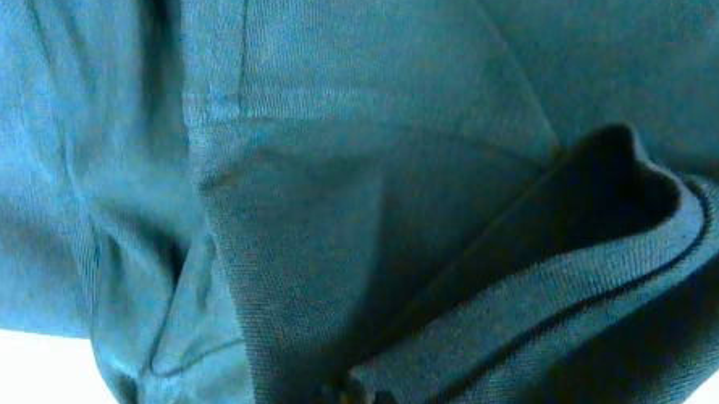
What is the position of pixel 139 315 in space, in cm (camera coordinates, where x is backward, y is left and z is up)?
(-18.5, 7.8, -4.1)

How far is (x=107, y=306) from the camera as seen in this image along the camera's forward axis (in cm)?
18.0

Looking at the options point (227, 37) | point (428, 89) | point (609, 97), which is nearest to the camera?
point (227, 37)

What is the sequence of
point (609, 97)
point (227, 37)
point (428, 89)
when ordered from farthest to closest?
point (609, 97), point (428, 89), point (227, 37)

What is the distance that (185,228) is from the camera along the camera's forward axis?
0.178 meters

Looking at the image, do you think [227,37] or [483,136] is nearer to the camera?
[227,37]

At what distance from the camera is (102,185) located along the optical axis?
0.161 m

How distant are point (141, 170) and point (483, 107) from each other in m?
0.115

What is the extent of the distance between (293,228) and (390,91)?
0.055 meters

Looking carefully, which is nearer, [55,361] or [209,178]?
[209,178]

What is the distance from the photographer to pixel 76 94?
5.83 inches

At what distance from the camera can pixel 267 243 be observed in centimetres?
15.2

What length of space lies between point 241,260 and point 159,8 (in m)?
0.073

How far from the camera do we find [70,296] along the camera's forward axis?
0.178 meters

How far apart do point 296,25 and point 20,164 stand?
3.59 inches

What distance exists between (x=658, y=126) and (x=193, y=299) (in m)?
0.189

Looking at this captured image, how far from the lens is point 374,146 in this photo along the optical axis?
6.90 inches

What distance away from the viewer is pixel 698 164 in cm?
21.7

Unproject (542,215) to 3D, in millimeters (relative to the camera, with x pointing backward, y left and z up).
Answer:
(-193, -67, -5)

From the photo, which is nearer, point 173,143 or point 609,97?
point 173,143

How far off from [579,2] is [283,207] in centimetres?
12.0

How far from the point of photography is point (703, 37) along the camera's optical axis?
0.639 feet

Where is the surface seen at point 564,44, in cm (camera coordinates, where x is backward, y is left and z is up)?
(-18.3, -7.1, 5.4)
